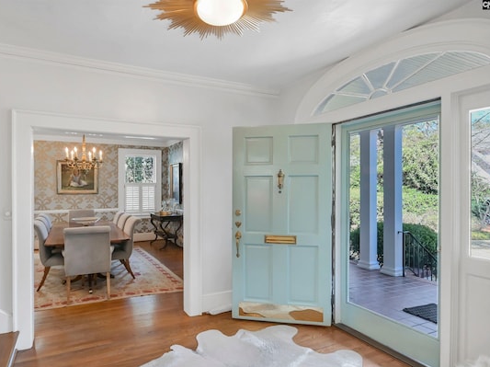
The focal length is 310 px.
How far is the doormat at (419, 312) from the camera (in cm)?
253.9
